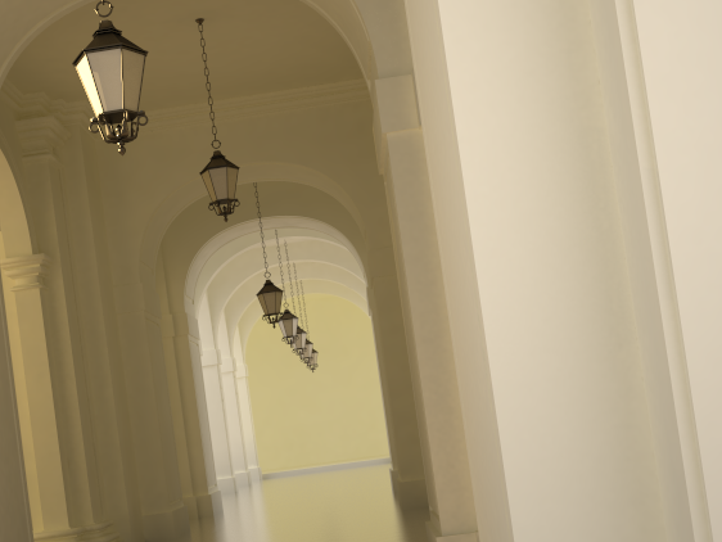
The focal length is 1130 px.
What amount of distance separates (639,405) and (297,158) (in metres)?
13.8

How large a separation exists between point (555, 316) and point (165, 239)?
60.3 feet

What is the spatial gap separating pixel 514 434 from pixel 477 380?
54cm

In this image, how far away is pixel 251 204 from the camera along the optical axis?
22.1m

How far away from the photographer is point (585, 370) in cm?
423

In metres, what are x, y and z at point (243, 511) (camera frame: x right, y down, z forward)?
(-2.27, 4.66, 21.38)

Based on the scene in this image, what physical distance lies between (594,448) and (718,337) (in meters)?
0.64

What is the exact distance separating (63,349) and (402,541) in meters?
5.86

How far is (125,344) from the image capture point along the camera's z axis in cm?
1725

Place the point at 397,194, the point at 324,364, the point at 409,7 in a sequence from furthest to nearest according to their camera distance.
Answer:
the point at 324,364 → the point at 397,194 → the point at 409,7

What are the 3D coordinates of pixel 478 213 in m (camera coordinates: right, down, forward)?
(0.44, -0.21, 4.31)

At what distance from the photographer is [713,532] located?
3755mm

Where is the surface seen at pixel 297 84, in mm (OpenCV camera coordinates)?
(-979, -2797, 17374)

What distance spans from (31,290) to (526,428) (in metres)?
12.2

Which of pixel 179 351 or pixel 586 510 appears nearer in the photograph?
pixel 586 510

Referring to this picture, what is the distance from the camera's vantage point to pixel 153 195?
17572 millimetres

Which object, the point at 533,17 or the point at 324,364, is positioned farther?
the point at 324,364

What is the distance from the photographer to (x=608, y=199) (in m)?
4.31

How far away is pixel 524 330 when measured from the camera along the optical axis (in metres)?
4.25

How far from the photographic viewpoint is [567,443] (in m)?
4.19

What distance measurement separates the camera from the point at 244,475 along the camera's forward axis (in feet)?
112

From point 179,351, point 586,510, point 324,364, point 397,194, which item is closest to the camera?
point 586,510
